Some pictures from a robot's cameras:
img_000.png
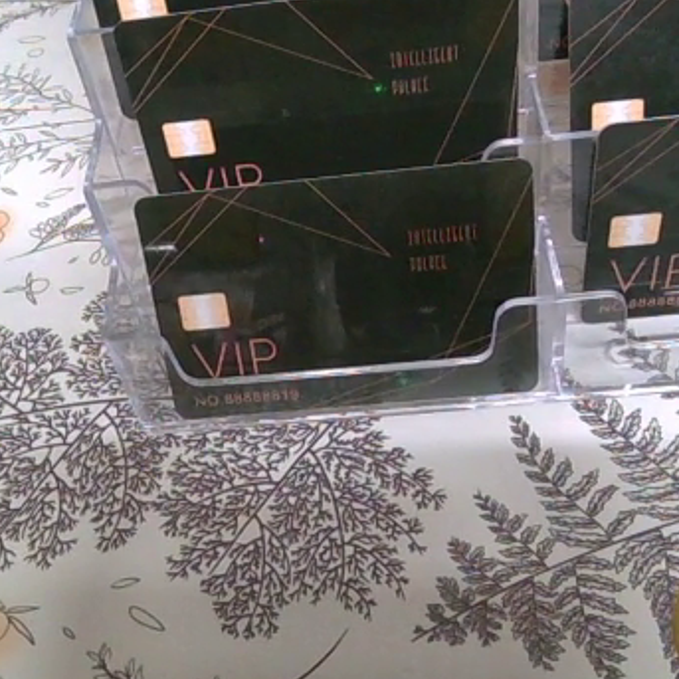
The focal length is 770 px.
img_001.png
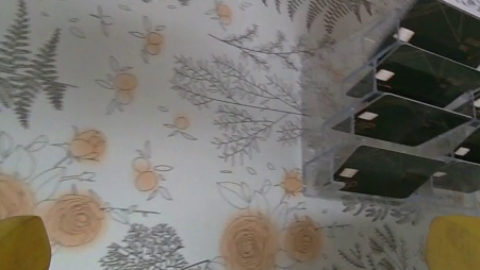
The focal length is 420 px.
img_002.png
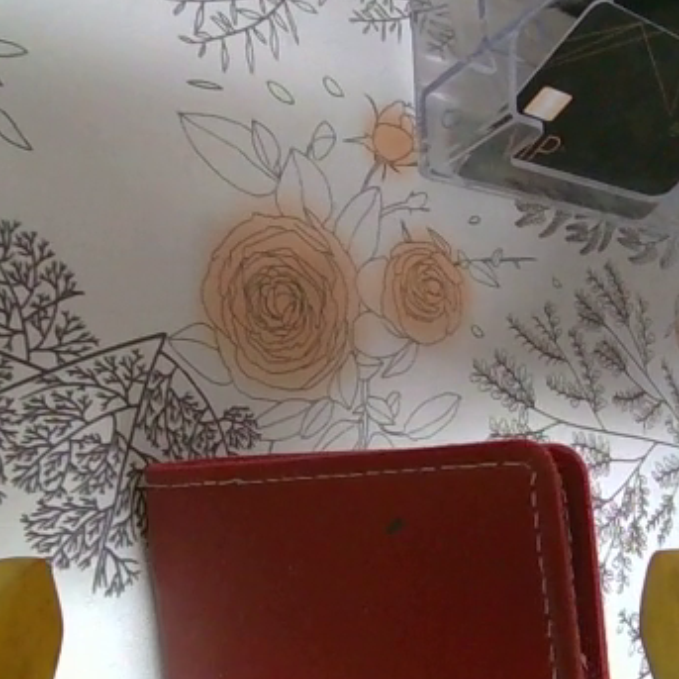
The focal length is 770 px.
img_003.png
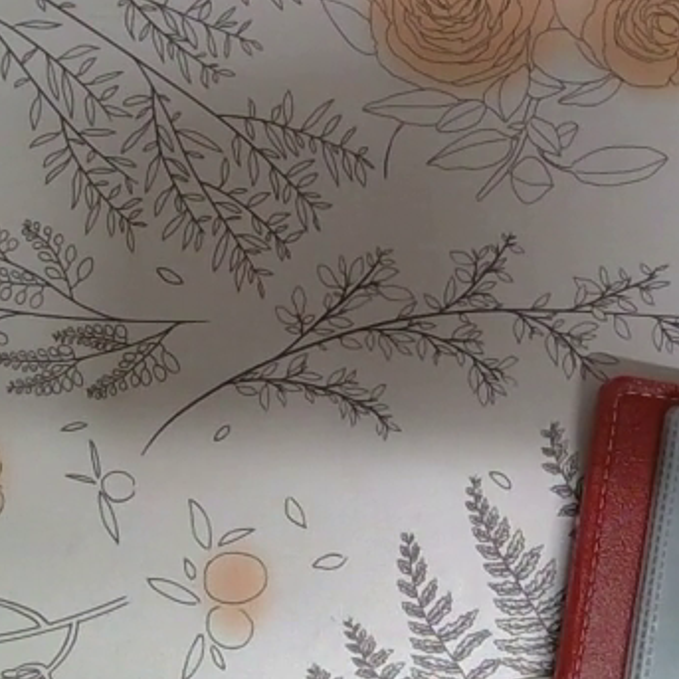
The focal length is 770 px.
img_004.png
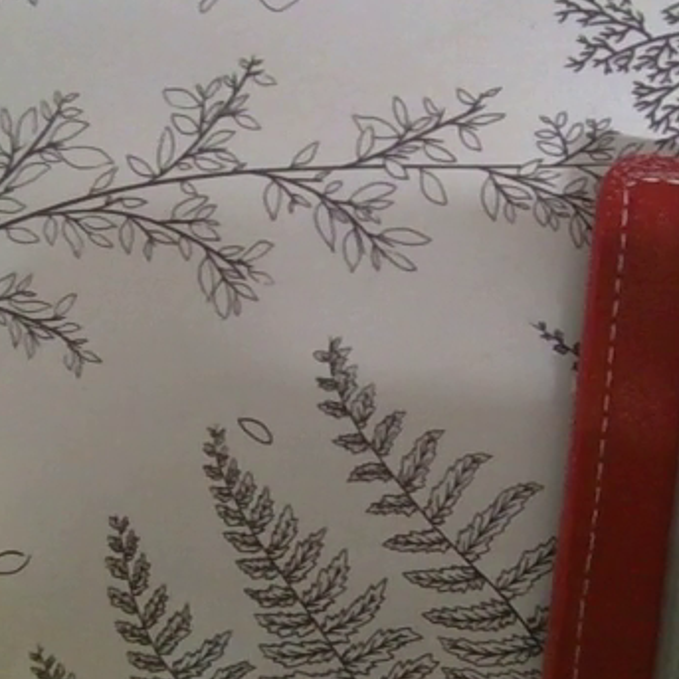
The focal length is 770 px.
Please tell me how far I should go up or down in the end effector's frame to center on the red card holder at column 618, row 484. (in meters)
up by 0.009 meters
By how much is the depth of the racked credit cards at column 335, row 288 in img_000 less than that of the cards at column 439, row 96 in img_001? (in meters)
0.124 meters
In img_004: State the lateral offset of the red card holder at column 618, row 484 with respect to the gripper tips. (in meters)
right by 0.034 meters
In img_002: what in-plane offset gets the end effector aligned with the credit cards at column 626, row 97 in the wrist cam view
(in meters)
right by 0.071 meters, up by 0.034 meters
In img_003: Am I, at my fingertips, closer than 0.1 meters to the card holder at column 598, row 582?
yes
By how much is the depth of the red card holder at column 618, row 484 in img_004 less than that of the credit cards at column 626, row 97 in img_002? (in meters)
0.098 meters
